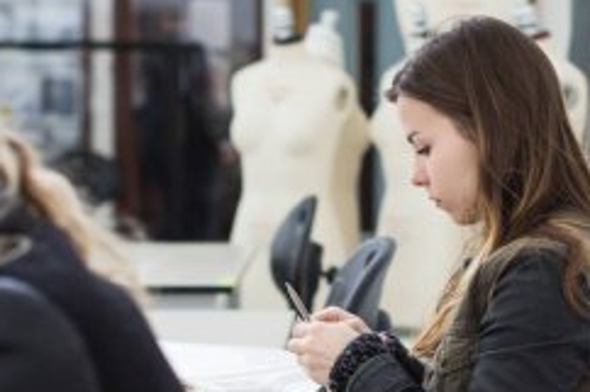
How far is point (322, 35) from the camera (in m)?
6.953
